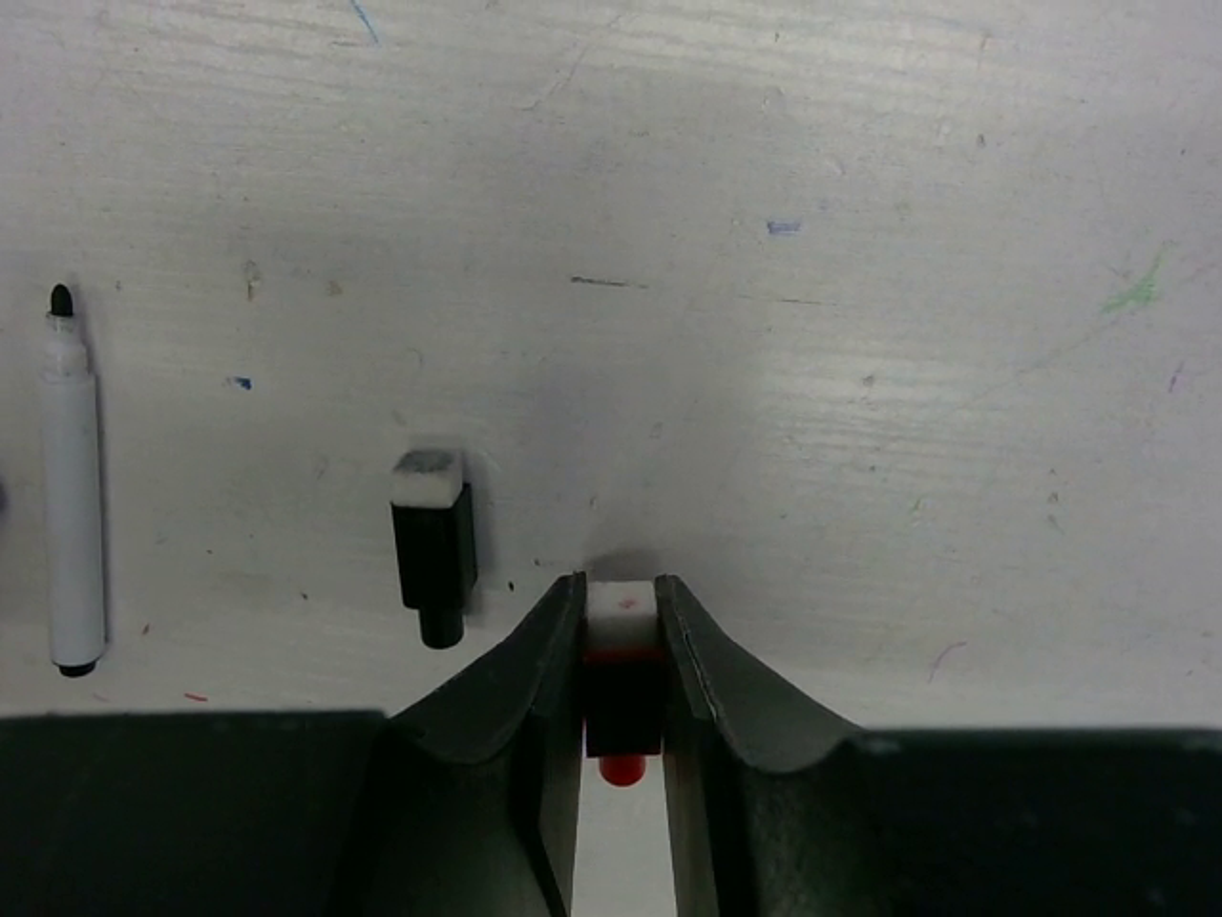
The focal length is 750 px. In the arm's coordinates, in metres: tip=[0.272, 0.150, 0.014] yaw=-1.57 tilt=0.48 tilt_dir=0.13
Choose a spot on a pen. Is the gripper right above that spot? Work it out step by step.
Pen: pixel (69, 390)
Going straight down, the gripper lands at: (619, 560)
Gap right in the picture ≈ -0.105 m
Gap up in the picture ≈ 0.033 m
Picture right, in the arm's axes = (cos(yaw), sin(yaw)) = (cos(-1.57), sin(-1.57)) = (0.001, -1.000)
Picture up, in the arm's axes = (-sin(yaw), cos(yaw)) = (1.000, 0.001)
Move = gap right × picture right + gap up × picture up = -0.105 × (0.001, -1.000) + 0.033 × (1.000, 0.001) = (0.033, 0.105) m
New position = tip + move = (0.272, 0.150) + (0.033, 0.105) = (0.305, 0.255) m
Length of the move = √(0.033² + 0.105²) = 0.110 m
Lined up (within 0.02 m)? 0.110 ≥ 0.02, so no
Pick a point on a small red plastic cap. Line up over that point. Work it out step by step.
Small red plastic cap: pixel (621, 768)
Going straight down, the gripper lands at: (619, 560)
Gap right in the picture ≈ 0.003 m
Gap up in the picture ≈ -0.026 m
Picture right, in the arm's axes = (cos(yaw), sin(yaw)) = (cos(-1.57), sin(-1.57)) = (0.001, -1.000)
Picture up, in the arm's axes = (-sin(yaw), cos(yaw)) = (1.000, 0.001)
Move = gap right × picture right + gap up × picture up = 0.003 × (0.001, -1.000) + (-0.026) × (1.000, 0.001) = (-0.026, -0.003) m
New position = tip + move = (0.272, 0.150) + (-0.026, -0.003) = (0.246, 0.147) m
Length of the move = √((-0.026)² + (-0.003)²) = 0.026 m
Lined up to begin with (within 0.02 m)? 0.026 ≥ 0.02, so no
